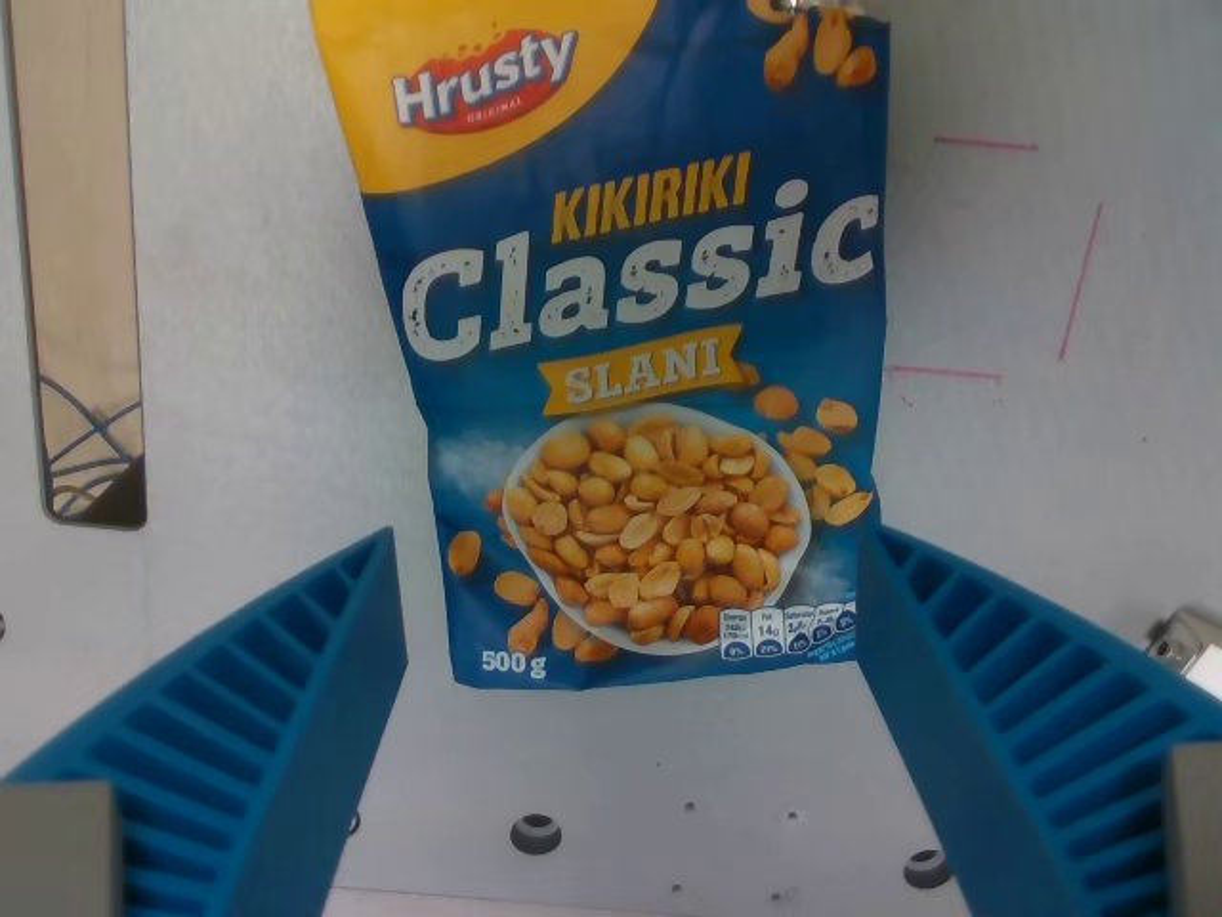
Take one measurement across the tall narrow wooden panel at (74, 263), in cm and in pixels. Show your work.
True size ≈ 3.1 cm
Opposite edges: (25, 266), (134, 261)
Apparent size = √((134 − 25)² + (266 − 261)²) = 109 px
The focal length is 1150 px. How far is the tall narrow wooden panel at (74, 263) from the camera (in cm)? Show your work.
Depth = focal length × true size / apparent size = 1150 × 3.1 / 109 = 32.7 cm
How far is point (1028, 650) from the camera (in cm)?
11.5
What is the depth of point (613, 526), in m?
0.34
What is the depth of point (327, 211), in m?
0.33
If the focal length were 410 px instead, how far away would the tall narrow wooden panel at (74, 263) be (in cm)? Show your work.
Depth = focal length × true size / apparent size = 410 × 3.1 / 109 = 11.7 cm
